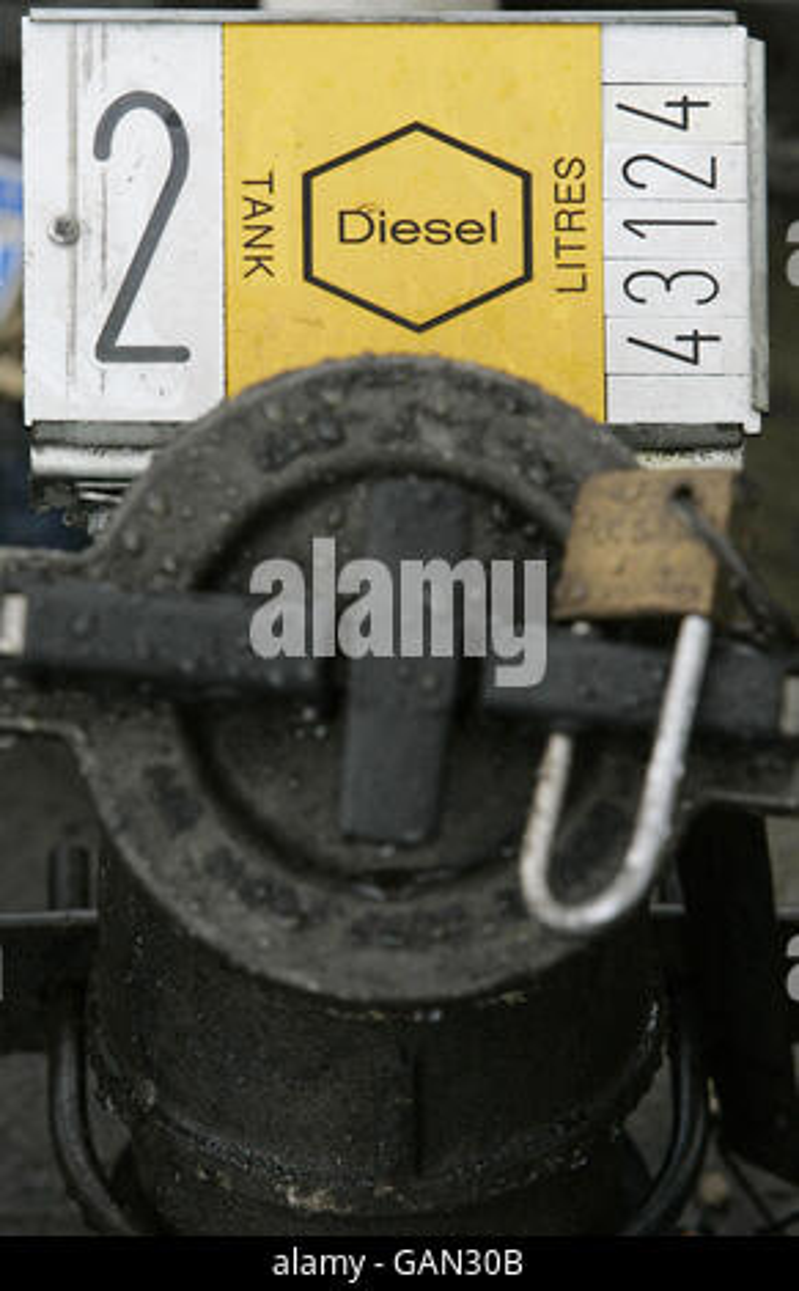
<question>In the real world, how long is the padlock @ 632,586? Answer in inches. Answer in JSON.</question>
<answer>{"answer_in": 3}</answer>
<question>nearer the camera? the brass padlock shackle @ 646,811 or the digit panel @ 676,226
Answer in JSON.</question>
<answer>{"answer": "brass padlock shackle"}</answer>
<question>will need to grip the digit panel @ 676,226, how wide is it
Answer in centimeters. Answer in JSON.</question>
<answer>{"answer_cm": 4}</answer>
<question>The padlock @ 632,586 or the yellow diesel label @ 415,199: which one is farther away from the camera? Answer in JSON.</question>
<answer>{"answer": "yellow diesel label"}</answer>
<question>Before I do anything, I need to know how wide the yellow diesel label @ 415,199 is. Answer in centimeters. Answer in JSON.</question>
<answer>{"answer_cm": 8}</answer>
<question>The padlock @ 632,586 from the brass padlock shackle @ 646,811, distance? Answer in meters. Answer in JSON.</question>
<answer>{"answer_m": 0.04}</answer>
